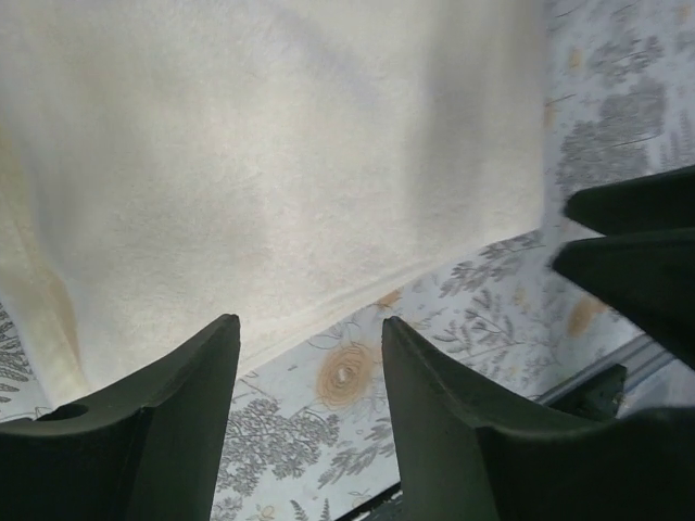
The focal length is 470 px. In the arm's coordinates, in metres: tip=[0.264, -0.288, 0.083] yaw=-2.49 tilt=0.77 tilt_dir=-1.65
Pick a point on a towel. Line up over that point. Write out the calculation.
Towel: pixel (199, 160)
Spot straight below the gripper: (219, 263)
Gap right in the picture ≈ -0.007 m
Gap up in the picture ≈ 0.047 m
Picture right, in the arm's axes = (cos(yaw), sin(yaw)) = (cos(-2.49), sin(-2.49)) = (-0.795, -0.606)
Picture up, in the arm's axes = (-sin(yaw), cos(yaw)) = (0.606, -0.795)
Move = gap right × picture right + gap up × picture up = -0.007 × (-0.795, -0.606) + 0.047 × (0.606, -0.795) = (0.034, -0.033) m
Target = tip + move = (0.264, -0.288) + (0.034, -0.033) = (0.298, -0.321) m
Distance to move = √(0.034² + (-0.033)²) = 0.047 m
Lined up already (within 0.02 m)? 0.047 ≥ 0.02, so no
